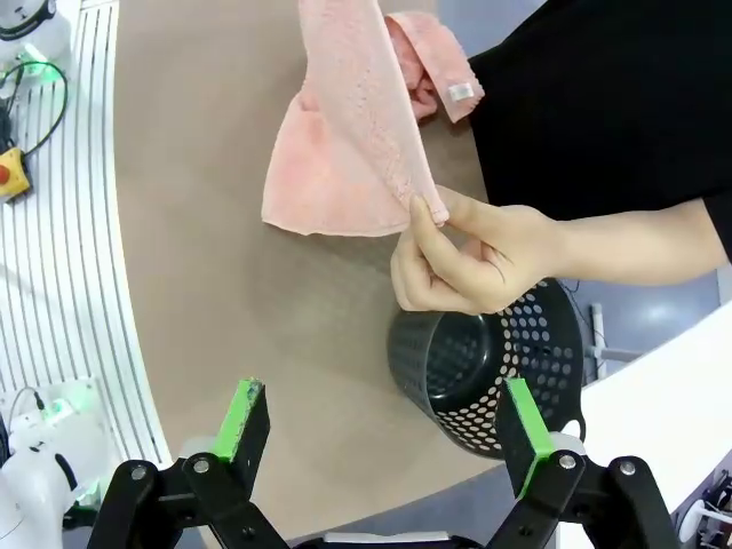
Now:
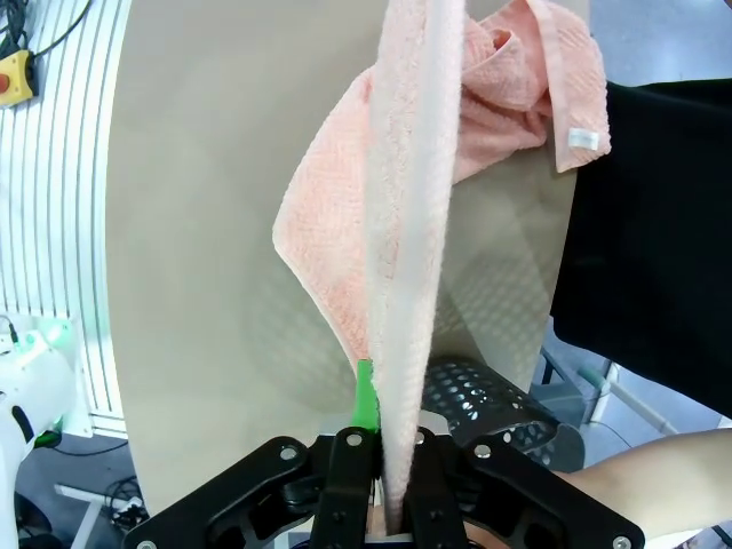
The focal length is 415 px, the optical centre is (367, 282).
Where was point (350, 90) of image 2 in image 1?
[290, 109]
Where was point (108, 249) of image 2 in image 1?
[128, 273]
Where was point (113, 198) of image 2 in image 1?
[127, 229]
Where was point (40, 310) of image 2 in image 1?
[61, 378]
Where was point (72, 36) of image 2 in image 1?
[55, 135]
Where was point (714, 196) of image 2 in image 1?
[562, 78]
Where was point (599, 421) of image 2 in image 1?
hidden
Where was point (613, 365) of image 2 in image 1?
[597, 334]
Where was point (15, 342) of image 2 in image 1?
[42, 410]
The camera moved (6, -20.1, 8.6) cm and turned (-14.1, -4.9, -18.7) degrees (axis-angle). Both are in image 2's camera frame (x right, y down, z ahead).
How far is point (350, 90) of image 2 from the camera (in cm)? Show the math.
Match in image 1: (290, 109)
Lens distortion: too large to triangulate
Depth ≈ 41.4 cm
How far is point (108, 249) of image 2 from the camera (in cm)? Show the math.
Match in image 1: (128, 273)
Lens distortion: too large to triangulate
Depth ≈ 43.0 cm
